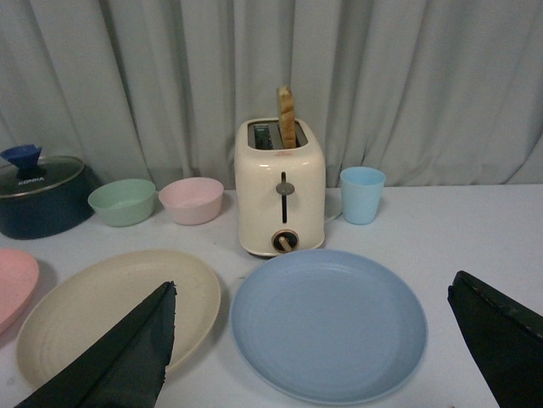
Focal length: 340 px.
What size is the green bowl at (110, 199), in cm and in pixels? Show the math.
Real span ≈ 10.7 cm
Edges: (94, 209), (155, 196)
Span in pixels = √((155 − 94)² + (209 − 196)²) = 62 px
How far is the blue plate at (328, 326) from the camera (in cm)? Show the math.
Real span ≈ 21.8 cm
Edges: (236, 296), (420, 357)
Span in pixels = √((420 − 236)² + (357 − 296)²) = 194 px
Depth = focal length × real span / span in pixels = 340 × 21.8 / 194 = 38.2 cm
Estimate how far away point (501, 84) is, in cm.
59.4
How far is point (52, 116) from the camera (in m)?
0.633
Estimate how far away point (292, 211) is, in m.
0.477
